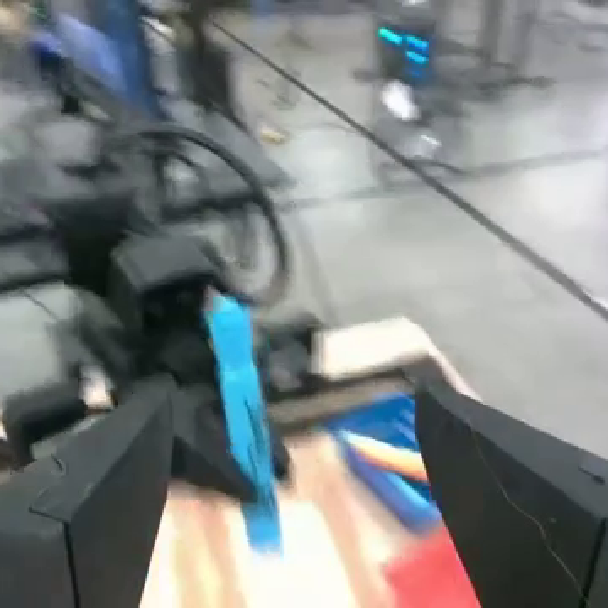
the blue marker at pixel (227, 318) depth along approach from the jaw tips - 13.6 centimetres.
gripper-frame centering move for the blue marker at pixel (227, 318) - Left by 1.7 centimetres and down by 3.7 centimetres.
